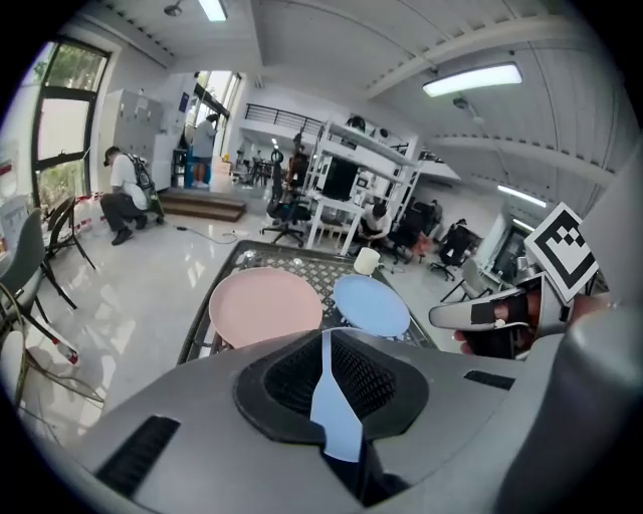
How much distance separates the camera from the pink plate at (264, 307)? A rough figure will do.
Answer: About 0.3 metres.
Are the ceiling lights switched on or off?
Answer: The ceiling lights are switched on.
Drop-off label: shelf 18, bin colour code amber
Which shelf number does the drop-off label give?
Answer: Shelf 18
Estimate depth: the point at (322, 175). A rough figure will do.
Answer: About 1.8 metres.
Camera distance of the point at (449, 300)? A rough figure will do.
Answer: About 2.1 metres.
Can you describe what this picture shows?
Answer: A wide-angle view from a gripper shows a pink plate, a blue plate and a white cup on a dark table, with people, chairs and desks in a bright workspace behind.
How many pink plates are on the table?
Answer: There is one pink plate on the table.
